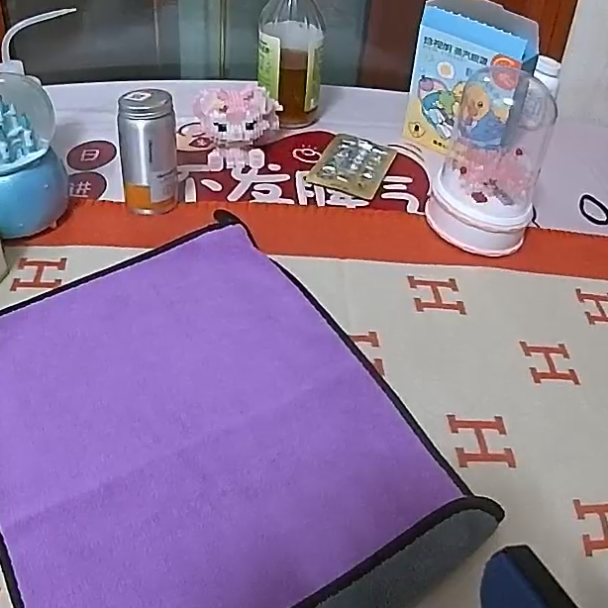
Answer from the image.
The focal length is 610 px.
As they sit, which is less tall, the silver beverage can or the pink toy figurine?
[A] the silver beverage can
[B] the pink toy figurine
[B]
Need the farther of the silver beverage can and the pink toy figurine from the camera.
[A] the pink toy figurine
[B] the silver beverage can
[A]
